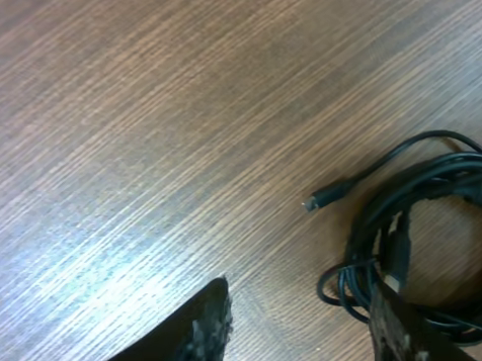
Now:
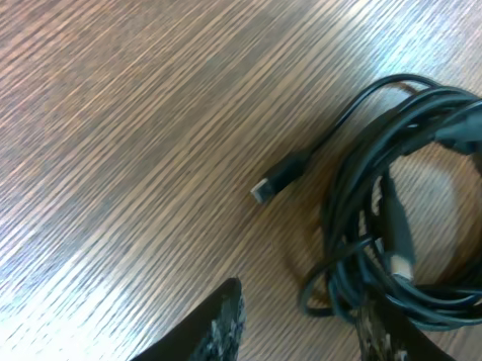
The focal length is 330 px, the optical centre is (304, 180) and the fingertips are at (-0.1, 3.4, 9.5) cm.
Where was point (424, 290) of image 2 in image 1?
[419, 308]
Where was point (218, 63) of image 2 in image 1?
[297, 104]
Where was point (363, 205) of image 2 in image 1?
[381, 231]
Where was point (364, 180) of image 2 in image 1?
[383, 215]
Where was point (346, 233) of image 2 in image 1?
[359, 251]
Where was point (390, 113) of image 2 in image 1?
[422, 165]
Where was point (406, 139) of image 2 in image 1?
[432, 188]
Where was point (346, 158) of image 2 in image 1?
[377, 194]
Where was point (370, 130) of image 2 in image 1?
[401, 176]
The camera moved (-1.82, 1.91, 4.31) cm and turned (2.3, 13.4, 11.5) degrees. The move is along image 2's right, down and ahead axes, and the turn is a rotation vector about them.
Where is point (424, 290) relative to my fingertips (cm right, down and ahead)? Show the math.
Same point in image 1: (419, 308)
Lens distortion: small
Corrected for the turn = (419, 308) rotated by (-2.3, -13.4, -11.5) degrees = (362, 298)
Shift in x = 362 - 424 = -62 px
Pixels from centre = 362 - 304 = 58 px
Depth = (focal length · move right - pixels from centre · move ahead) / shift = (330 · (-1.82) - 58 · 4.31) / (-62) = (-600.6 - 249.98) / (-62) = -850.58 / (-62) = 13.7 cm
Right of the camera = (x - centre x) · depth / focal length = (424 - 304) · 13.7 / 330 = 5.0 cm
Down from the camera = (y - centre y) · depth / focal length = (290 - 180) · 13.7 / 330 = 4.6 cm
Offset = (right, down, depth) - fingertips = (5.0, 4.6, 13.7) - (-0.1, 3.4, 9.5) = (5.1, 1.2, 4.2) cm
Between the fingers? no
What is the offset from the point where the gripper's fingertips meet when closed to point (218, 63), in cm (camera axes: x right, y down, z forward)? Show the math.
Same point in image 1: (297, 104)
Lens distortion: small
Corrected for the turn = (297, 104) rotated by (-2.3, -13.4, -11.5) degrees = (204, 126)
Shift in y = 126 - 63 = 63 px
Pixels from centre = 126 - 180 = -54 px
Depth = (focal length · move down - pixels from centre · move ahead) / shift = (330 · 1.91 - (-54) · 4.31) / 63 = (630.3 - (-232.74)) / 63 = 863.04 / 63 = 13.7 cm
Right of the camera = (x - centre x) · depth / focal length = (218 - 304) · 13.7 / 330 = -3.6 cm
Down from the camera = (y - centre y) · depth / focal length = (63 - 180) · 13.7 / 330 = -4.9 cm
Offset = (right, down, depth) - fingertips = (-3.6, -4.9, 13.7) - (-0.1, 3.4, 9.5) = (-3.5, -8.3, 4.2) cm
Between the fingers? no
